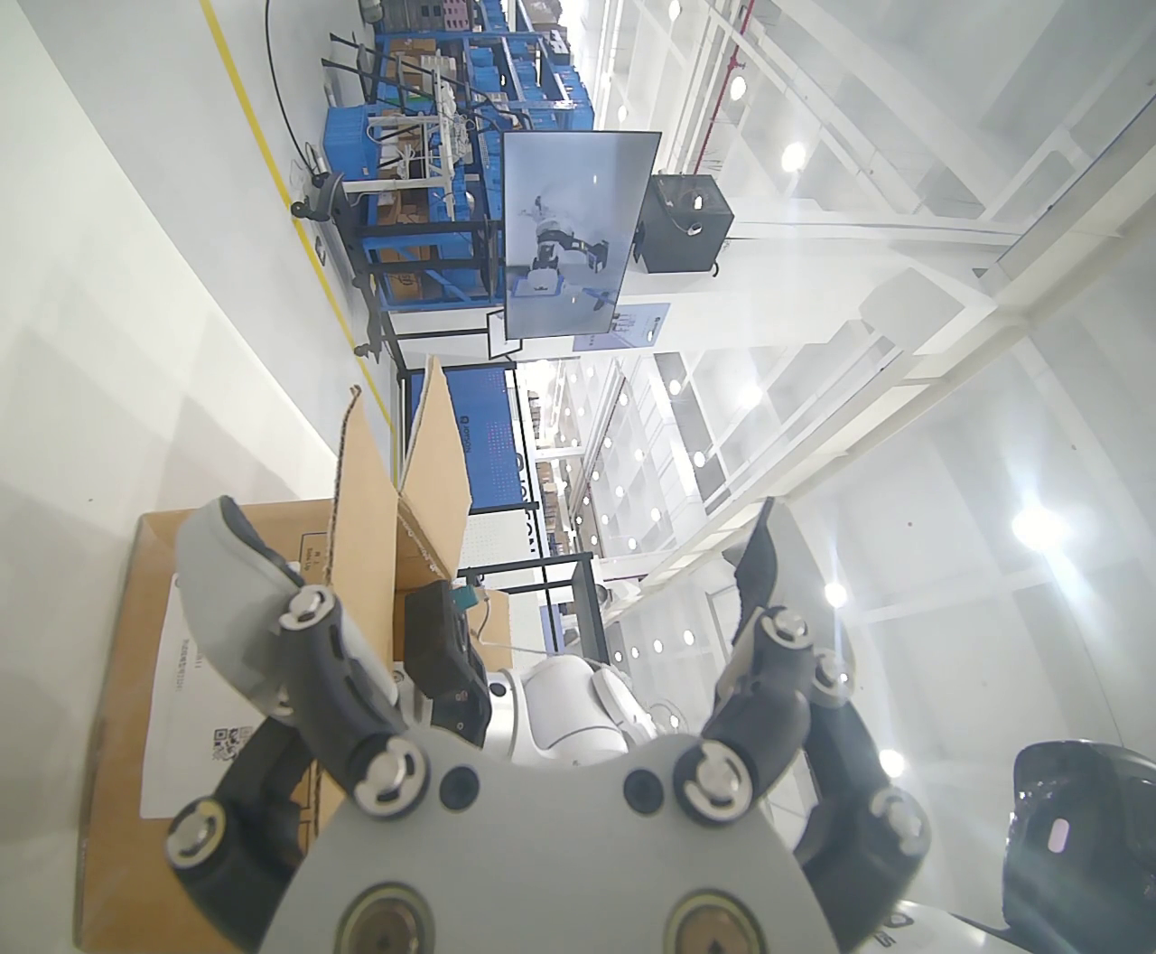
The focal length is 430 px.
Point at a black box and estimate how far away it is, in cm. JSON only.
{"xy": [684, 225], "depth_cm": 328.6}
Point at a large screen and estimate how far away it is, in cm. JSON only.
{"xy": [566, 236], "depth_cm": 265.8}
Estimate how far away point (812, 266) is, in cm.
372.4
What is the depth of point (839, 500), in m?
4.628
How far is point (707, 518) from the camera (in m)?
5.567
